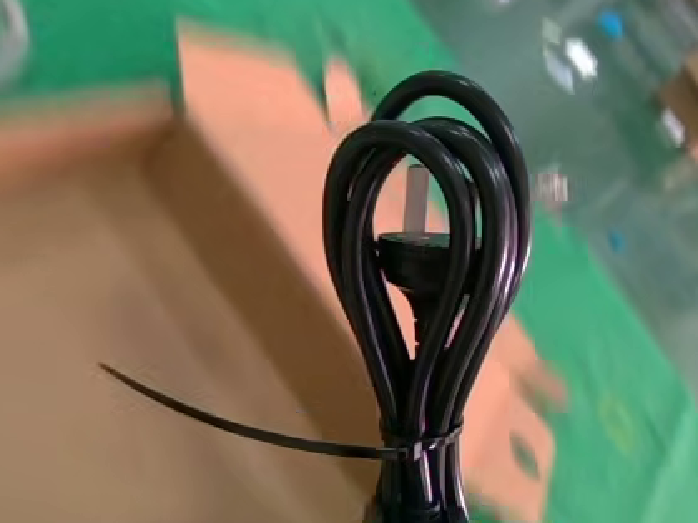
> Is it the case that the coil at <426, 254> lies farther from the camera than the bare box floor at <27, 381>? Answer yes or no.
no
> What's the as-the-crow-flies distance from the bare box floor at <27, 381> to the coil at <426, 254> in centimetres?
~19.9 centimeters
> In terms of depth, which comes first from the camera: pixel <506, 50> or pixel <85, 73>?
pixel <85, 73>
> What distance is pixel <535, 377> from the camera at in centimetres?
~47.5 centimeters
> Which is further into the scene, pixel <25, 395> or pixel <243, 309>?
pixel <243, 309>
